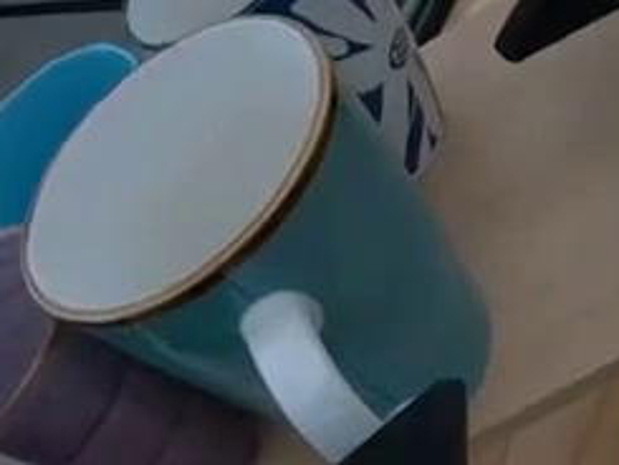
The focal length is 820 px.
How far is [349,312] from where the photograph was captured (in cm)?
21.2

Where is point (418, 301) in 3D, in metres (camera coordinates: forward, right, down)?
(0.230, 0.031, 0.020)

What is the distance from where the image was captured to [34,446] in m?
0.23

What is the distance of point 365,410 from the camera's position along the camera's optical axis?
0.18 m

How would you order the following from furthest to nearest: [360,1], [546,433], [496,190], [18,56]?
[18,56] → [546,433] → [496,190] → [360,1]

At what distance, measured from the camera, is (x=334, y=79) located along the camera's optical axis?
0.671ft

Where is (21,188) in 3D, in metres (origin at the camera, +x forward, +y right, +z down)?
(0.339, -0.105, -0.016)

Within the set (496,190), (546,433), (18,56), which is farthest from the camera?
(18,56)

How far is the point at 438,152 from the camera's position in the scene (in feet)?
1.11

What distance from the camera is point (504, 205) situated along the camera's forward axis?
304 millimetres

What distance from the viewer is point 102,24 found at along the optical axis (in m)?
3.18

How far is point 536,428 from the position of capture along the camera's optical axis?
0.40 m

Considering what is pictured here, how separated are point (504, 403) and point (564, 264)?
2.12 inches

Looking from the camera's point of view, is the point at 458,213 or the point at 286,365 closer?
the point at 286,365

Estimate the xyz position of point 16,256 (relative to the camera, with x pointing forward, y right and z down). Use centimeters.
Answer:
(28.2, -8.9, 0.8)

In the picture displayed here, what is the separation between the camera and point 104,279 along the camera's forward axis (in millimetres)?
205

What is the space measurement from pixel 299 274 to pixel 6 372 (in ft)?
0.43

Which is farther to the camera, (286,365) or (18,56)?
(18,56)

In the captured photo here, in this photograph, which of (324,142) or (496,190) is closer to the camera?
(324,142)

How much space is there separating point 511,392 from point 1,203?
20.0cm

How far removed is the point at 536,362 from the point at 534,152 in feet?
0.30

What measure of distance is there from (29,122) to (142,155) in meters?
0.13

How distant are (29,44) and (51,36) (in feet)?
0.41
